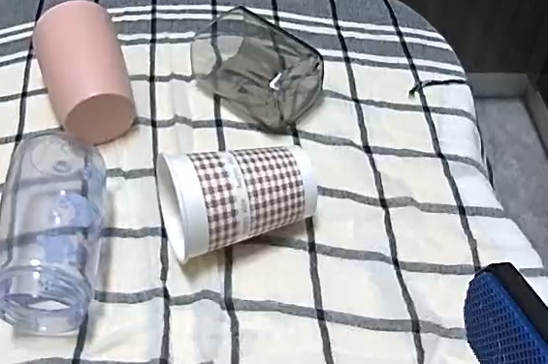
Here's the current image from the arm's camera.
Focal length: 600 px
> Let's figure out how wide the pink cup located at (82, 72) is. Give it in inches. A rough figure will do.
3
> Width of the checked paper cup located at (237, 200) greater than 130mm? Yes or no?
no
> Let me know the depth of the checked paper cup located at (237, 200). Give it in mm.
355
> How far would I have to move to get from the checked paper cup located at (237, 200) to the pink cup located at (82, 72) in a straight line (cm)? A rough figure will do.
17
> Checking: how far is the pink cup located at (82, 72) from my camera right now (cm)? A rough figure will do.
44
